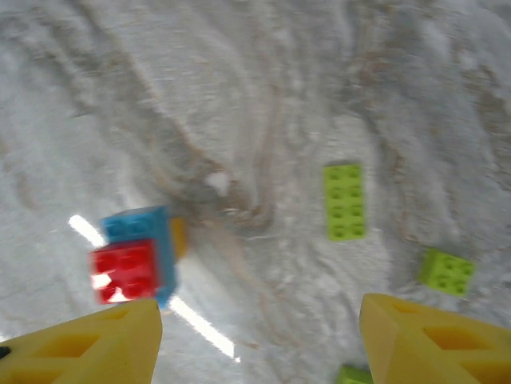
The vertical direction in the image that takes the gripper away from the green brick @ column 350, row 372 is up.
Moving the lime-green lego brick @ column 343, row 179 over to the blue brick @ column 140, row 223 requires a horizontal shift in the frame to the left.
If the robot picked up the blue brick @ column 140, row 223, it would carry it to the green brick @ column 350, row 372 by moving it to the right in the frame.
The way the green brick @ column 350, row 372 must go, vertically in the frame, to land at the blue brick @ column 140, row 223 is up.
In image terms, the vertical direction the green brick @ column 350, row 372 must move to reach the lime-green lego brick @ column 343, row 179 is up.
